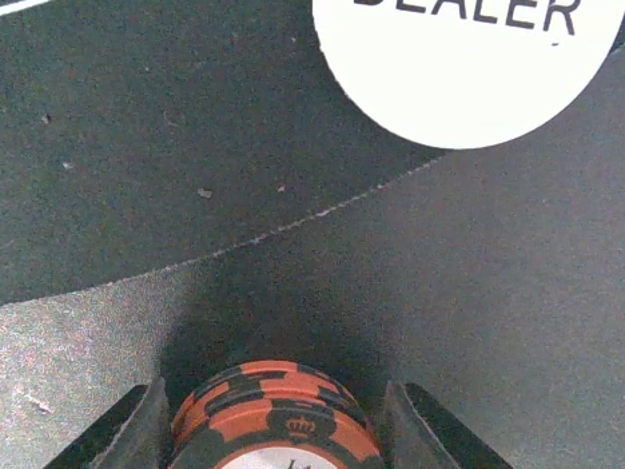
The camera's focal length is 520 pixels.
<question>depth from camera for point [142, 318]
Use centimetres. Round it. Leave out the unit.</question>
<answer>9</answer>
<question>distance from camera to point [318, 84] (centimetres)? Round it. Leave out the unit.</question>
<answer>8</answer>
<question>If I'm looking through this camera, how far away is point [405, 249] (centimetres)? Round it. Leave out the unit.</question>
<answer>10</answer>
<question>How far apart, point to point, are point [263, 299] and point [570, 106] (centimetres)? Round it. Leave out the unit.</question>
<answer>6</answer>
<question>What's the distance from my viewpoint to point [438, 158] (centimetres)? Round it. Leave out the unit.</question>
<answer>9</answer>
<question>How far is point [222, 58] from where the picture was taken (centimetres)? Round it. Leave out the unit.</question>
<answer>8</answer>
